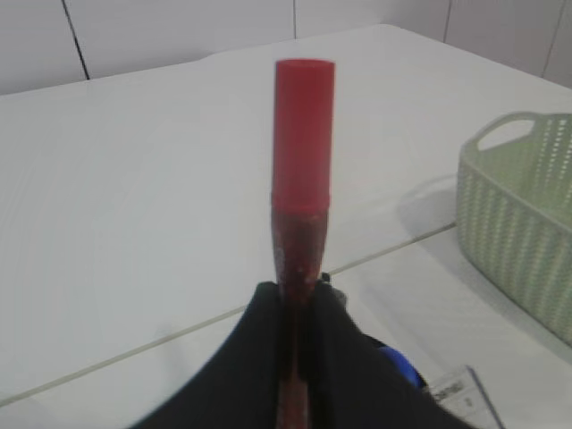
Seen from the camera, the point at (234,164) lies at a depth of 50.0 cm.
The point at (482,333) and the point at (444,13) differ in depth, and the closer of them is the point at (482,333).
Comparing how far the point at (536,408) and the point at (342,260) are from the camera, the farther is the point at (342,260).
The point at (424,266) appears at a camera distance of 36.3 cm.
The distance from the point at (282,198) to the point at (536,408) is 25.9 cm.
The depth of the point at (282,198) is 9.4 cm.
